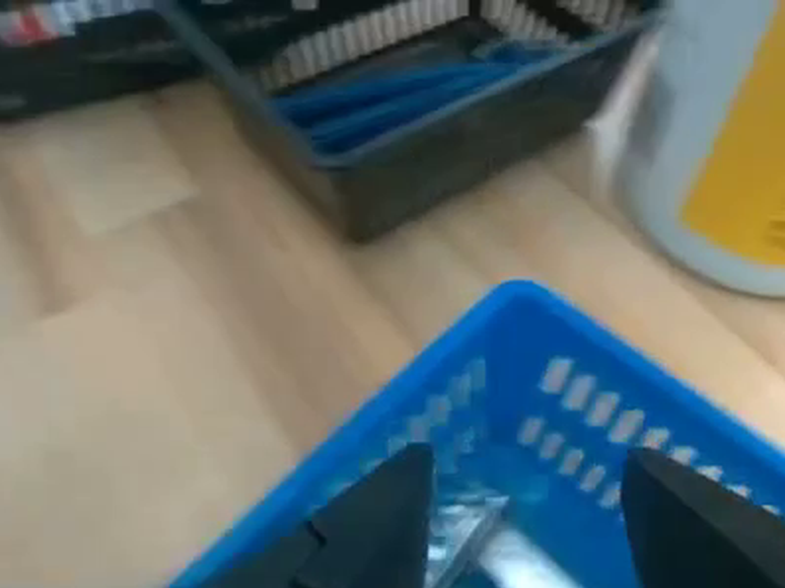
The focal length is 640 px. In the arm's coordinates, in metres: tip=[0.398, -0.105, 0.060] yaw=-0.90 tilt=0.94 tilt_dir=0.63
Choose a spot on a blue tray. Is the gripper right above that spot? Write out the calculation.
Blue tray: at (531, 395)
Spot straight below the gripper: (504, 567)
Offset right in the picture ≈ 0.006 m
Offset up in the picture ≈ 0.040 m
Picture right, in the arm's axes = (cos(yaw), sin(yaw)) = (cos(-0.90), sin(-0.90)) = (0.622, -0.783)
Picture up, in the arm's axes = (-sin(yaw), cos(yaw)) = (0.783, 0.622)
Move = offset right * picture right + offset up * picture up = 0.006 * (0.622, -0.783) + 0.040 * (0.783, 0.622) = (0.035, 0.020) m
Goal = tip + move = (0.398, -0.105) + (0.035, 0.020) = (0.433, -0.085) m
Length of the move = sqrt(0.035^2 + 0.020^2) = 0.040 m
Lined up (within 0.02 m)? 0.040 >= 0.02, so no
